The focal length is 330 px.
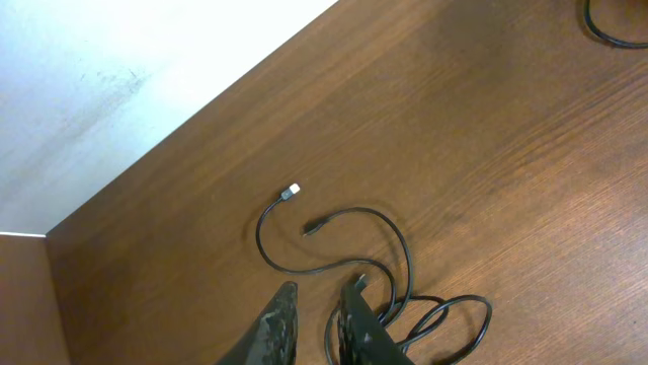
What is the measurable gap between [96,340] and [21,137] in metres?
0.35

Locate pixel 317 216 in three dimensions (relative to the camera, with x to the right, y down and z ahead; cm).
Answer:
(-1.1, 5.0, 49.2)

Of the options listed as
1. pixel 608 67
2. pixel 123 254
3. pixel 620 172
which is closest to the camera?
pixel 620 172

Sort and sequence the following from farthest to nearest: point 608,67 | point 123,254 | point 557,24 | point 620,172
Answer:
1. point 123,254
2. point 557,24
3. point 608,67
4. point 620,172

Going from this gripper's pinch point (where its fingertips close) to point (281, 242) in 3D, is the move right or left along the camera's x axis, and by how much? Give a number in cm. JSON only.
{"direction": "left", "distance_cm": 6.4}

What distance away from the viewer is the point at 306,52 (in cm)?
57.6

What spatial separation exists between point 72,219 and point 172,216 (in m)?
0.26

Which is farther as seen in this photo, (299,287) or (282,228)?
(282,228)

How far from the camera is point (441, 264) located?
0.42 m

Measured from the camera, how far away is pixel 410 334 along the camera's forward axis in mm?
410

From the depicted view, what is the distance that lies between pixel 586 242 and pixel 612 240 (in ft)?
0.08

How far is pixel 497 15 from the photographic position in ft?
1.58

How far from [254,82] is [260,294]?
0.36 meters

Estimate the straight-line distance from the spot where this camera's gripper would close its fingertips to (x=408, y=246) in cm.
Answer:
36.6

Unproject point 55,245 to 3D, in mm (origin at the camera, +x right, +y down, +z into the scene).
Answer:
(-543, 126, 655)

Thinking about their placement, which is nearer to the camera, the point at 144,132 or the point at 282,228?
the point at 282,228

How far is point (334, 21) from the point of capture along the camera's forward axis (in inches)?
22.58

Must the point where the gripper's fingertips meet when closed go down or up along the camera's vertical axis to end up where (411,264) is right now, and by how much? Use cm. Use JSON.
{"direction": "down", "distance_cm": 7.3}

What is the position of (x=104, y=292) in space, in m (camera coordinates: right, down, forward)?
(-0.395, 0.196, 0.585)

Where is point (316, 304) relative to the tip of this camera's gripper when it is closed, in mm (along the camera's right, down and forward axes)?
(-10, 136, 363)

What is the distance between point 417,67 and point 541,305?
0.36 meters

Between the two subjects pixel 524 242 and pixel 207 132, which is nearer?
pixel 524 242

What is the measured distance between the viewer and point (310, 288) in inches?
18.41

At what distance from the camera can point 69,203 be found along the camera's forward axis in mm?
639

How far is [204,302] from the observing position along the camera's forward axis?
516 millimetres

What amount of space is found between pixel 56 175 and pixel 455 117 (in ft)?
2.20

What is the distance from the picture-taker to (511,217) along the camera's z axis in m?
0.41
